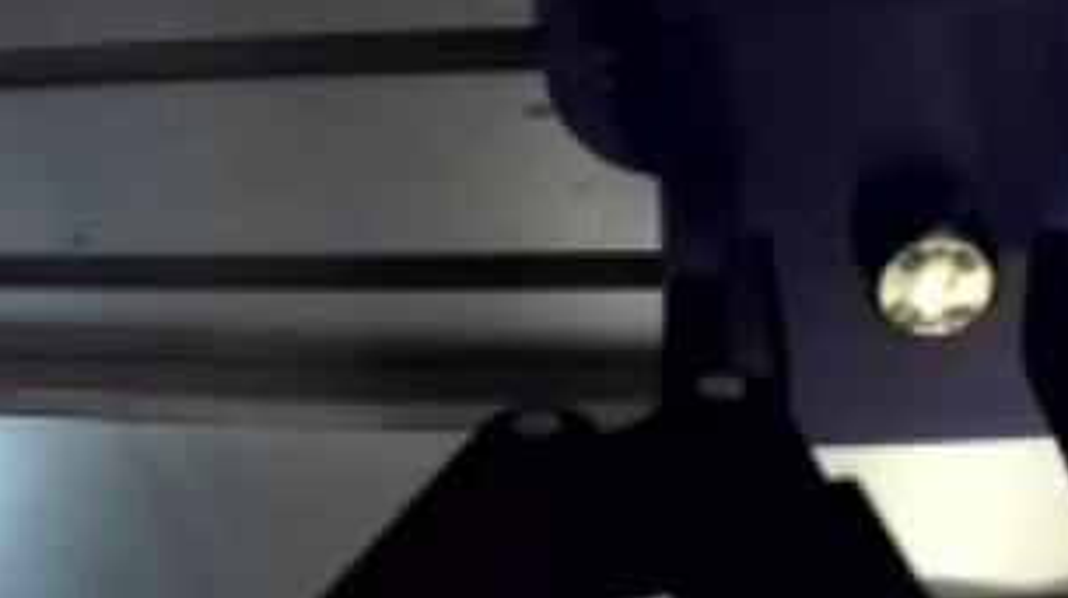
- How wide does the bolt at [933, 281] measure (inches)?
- I'd put it at 0.6 in.
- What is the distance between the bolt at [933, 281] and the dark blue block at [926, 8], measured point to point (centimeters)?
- That's roughly 3.7 cm.
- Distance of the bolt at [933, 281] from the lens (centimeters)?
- Somewhere near 17.8 cm.
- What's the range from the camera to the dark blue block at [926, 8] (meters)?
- 0.169 m or so.
